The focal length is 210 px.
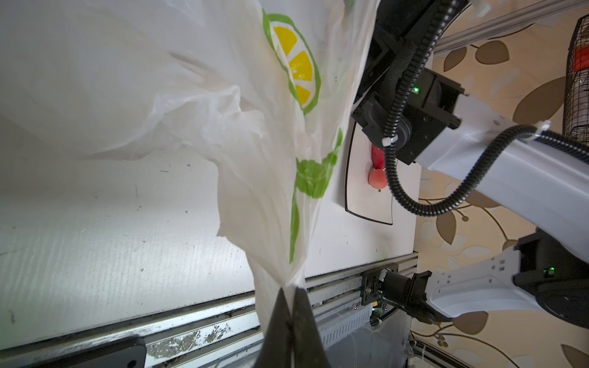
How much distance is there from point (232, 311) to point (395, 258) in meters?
0.514

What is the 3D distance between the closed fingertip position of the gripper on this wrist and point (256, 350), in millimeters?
241

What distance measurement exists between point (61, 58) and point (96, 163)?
0.231 ft

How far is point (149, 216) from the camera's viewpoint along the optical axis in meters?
0.185

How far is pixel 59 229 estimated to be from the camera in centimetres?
14.9

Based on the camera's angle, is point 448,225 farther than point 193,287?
Yes

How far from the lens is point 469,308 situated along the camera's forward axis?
13.74 inches

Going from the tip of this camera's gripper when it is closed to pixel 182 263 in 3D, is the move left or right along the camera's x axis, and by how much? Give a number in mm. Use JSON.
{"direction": "left", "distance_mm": 112}

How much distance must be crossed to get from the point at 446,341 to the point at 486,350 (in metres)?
0.096

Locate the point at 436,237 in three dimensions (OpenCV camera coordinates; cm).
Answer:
(50.0, 17.6, 71.6)

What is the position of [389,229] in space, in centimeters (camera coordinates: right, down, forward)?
(26.3, 11.8, 56.1)

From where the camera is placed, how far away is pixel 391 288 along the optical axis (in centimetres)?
49.0

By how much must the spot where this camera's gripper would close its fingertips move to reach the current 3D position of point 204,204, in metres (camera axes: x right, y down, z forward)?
(-0.094, -0.030, 0.124)

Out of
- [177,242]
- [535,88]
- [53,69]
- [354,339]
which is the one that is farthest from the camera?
[535,88]

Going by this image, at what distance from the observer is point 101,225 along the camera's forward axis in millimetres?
164

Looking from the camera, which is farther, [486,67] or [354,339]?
[486,67]

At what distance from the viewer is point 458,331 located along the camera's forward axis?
2.094 ft

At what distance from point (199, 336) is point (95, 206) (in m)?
0.160

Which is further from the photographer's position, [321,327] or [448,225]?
[448,225]

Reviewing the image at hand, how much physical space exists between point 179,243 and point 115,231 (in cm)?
5.2

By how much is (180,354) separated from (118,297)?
91mm

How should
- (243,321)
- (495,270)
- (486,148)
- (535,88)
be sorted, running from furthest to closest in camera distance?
(535,88) → (495,270) → (243,321) → (486,148)

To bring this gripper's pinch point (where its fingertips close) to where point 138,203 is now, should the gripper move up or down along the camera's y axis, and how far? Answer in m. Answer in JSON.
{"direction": "up", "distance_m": 0.034}

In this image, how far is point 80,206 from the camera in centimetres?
15.5

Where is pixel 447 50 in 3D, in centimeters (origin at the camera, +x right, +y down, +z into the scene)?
(56.8, -46.3, 75.6)

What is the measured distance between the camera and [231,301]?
247 mm

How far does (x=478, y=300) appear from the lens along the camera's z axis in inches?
12.86
